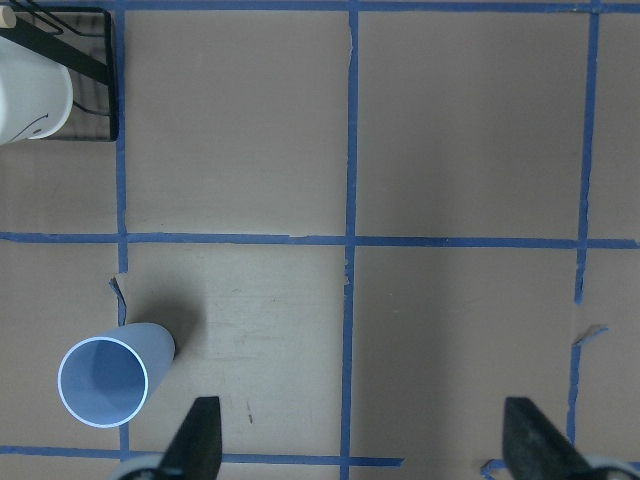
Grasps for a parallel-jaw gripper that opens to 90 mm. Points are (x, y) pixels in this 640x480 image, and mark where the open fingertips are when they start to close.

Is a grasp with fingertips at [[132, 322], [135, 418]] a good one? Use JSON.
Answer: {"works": true}

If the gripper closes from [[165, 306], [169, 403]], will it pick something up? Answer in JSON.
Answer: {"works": false, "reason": "slips"}

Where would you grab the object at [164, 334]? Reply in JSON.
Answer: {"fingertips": [[88, 331], [149, 409]]}

